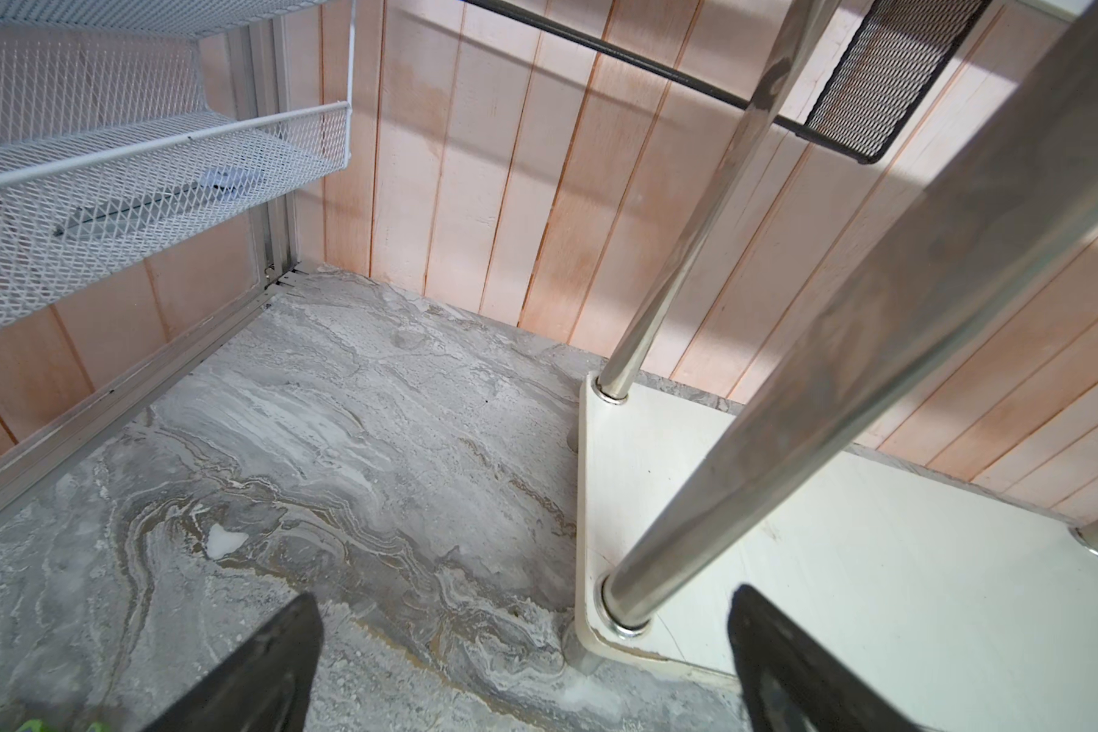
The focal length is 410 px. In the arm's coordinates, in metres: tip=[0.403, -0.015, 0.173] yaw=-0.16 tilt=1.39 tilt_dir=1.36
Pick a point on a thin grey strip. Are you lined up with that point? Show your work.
Thin grey strip: at (135, 206)
Spot straight below the gripper: below the picture
Error right in the picture ≈ -0.198 m
Error up in the picture ≈ 0.167 m
Picture right, in the arm's axes = (cos(yaw), sin(yaw)) = (cos(-0.16), sin(-0.16)) = (0.987, -0.159)
Picture up, in the arm's axes = (-sin(yaw), cos(yaw)) = (0.159, 0.987)
Move = error right · picture right + error up · picture up = -0.198 · (0.987, -0.159) + 0.167 · (0.159, 0.987) = (-0.169, 0.196) m
Goal = tip + move = (0.403, -0.015) + (-0.169, 0.196) = (0.234, 0.181) m
Length of the move = √((-0.169)² + 0.196²) = 0.259 m
Lined up (within 0.02 m)? 0.259 ≥ 0.02, so no
